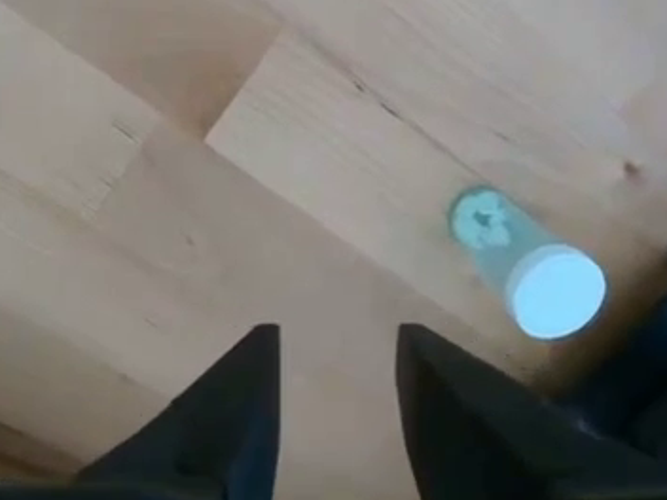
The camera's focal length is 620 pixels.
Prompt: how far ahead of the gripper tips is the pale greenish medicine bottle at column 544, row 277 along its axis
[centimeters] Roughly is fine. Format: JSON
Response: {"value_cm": 6}

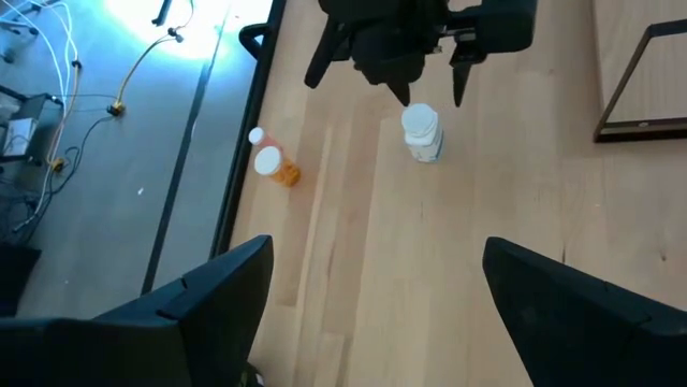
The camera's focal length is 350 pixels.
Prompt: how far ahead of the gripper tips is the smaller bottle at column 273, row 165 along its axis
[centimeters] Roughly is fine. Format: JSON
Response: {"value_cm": 40}

